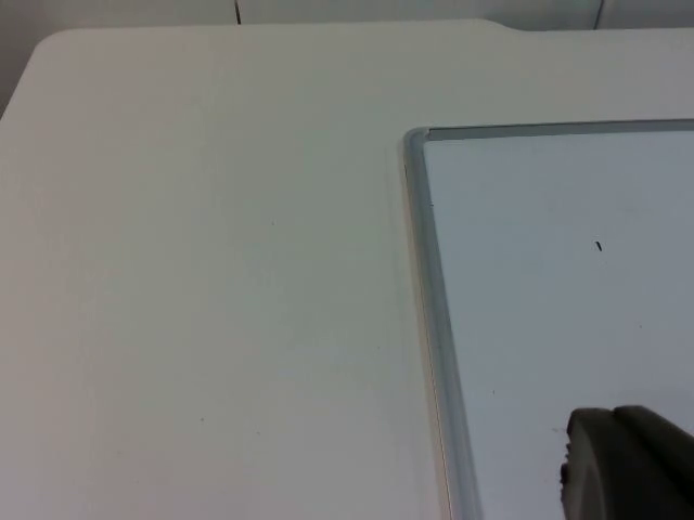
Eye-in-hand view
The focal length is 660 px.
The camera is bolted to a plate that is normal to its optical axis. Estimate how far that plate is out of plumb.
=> 49°.
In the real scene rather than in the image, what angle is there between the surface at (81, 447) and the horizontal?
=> 0°.
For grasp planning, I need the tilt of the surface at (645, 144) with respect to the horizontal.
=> 1°.
